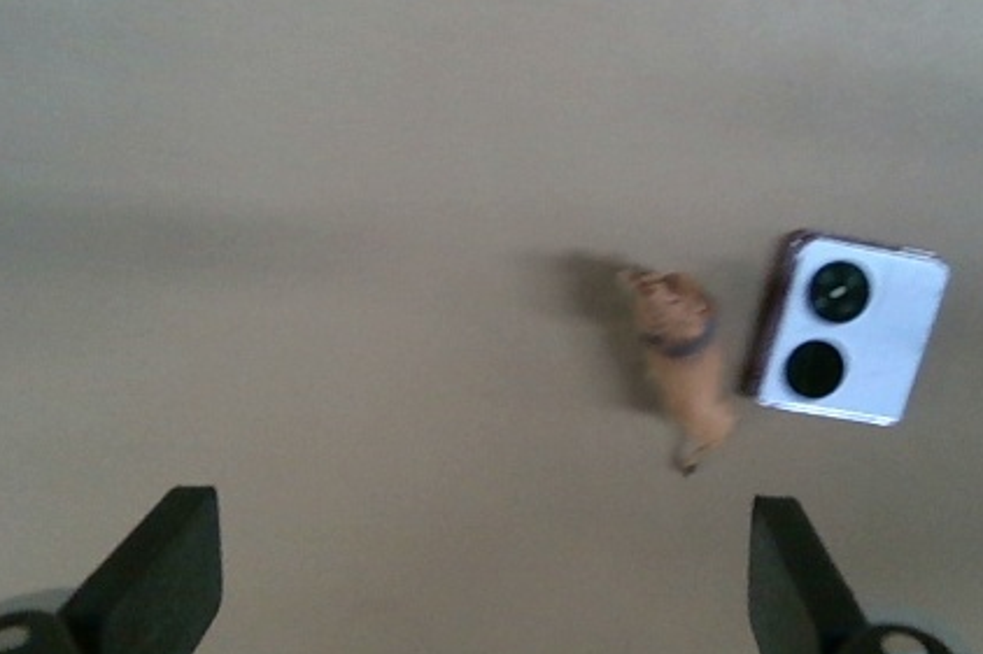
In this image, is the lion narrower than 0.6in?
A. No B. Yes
A
